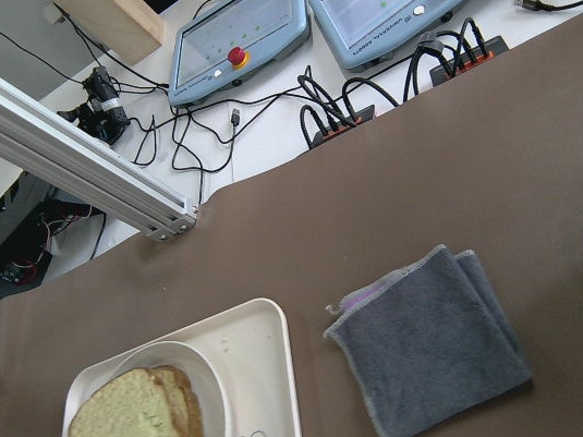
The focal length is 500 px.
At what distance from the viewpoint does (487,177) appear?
1.460 feet

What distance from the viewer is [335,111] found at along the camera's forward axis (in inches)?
24.99

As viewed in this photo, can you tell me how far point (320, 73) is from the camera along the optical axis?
776 mm

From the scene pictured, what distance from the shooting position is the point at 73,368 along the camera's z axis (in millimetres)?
641

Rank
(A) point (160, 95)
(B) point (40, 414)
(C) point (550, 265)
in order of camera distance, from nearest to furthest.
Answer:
(C) point (550, 265) < (B) point (40, 414) < (A) point (160, 95)

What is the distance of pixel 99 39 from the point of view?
1055 mm

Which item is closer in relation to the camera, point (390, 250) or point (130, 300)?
point (390, 250)

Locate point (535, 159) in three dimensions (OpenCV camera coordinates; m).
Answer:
(0.209, -0.050, 0.427)

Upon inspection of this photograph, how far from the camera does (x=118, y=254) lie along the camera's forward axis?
2.258ft

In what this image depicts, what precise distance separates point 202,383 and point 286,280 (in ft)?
0.445

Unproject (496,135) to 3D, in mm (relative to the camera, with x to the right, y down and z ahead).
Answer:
(187, -76, 457)

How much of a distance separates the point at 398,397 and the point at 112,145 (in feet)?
2.719

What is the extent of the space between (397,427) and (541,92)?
1.041 ft

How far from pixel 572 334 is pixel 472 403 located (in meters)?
0.088

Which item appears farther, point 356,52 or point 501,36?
point 356,52

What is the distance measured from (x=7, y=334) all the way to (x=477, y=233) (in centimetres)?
68.2

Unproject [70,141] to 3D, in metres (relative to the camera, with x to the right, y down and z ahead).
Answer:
(-0.214, -0.075, 0.491)

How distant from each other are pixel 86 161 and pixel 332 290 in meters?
0.277

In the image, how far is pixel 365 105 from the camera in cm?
69.1

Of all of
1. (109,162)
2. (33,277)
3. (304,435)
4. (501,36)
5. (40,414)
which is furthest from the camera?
(33,277)

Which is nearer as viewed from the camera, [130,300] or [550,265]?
[550,265]

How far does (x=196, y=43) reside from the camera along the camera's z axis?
3.154 ft

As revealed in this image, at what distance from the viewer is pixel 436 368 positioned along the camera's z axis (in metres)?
0.390
